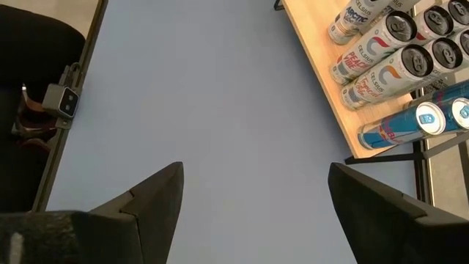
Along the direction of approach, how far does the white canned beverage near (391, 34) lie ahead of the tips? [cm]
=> About 28.6 cm, forward only.
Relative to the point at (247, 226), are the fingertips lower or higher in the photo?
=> In the photo, the fingertips appear higher than the point at (247, 226).
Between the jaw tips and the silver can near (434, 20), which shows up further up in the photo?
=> The silver can near (434, 20) is further up in the photo.
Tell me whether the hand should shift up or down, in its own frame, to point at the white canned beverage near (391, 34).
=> You'd move up.
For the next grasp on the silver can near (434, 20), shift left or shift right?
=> My answer: right.
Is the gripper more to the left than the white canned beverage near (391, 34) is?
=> Yep
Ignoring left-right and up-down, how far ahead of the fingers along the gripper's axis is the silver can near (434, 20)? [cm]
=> Estimated 31.3 cm.
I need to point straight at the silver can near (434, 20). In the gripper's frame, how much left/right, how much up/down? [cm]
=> Move 29.6 cm right and 9.2 cm up.
